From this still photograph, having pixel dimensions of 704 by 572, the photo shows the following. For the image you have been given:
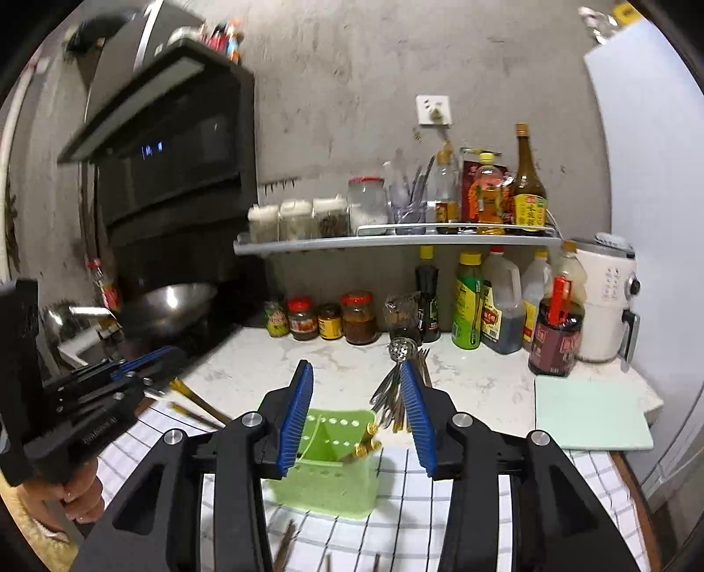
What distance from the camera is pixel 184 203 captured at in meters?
0.714

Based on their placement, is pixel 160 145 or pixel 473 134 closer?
pixel 473 134

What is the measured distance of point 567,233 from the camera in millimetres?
574

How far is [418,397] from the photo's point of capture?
0.095m

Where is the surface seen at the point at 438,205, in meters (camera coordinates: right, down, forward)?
(0.187, -0.214, 0.569)

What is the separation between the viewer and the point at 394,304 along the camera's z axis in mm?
677

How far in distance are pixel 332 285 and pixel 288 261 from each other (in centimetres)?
14.8

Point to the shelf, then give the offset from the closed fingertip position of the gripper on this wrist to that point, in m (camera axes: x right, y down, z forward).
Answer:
[396,241], offset (0.086, -0.160, 0.430)

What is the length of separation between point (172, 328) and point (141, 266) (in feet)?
1.672

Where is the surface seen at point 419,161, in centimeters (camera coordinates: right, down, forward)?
(16.4, -35.0, 61.0)

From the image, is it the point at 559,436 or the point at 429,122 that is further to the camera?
the point at 429,122

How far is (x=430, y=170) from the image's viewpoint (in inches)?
21.49

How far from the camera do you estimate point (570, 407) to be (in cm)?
35.7

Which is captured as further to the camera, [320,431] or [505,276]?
[505,276]

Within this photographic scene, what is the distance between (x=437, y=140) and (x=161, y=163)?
87.9cm

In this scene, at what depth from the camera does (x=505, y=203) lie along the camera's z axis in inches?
20.30

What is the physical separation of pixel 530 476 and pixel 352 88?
807mm

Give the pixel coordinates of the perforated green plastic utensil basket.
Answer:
(328, 462)

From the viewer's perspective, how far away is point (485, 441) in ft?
0.215
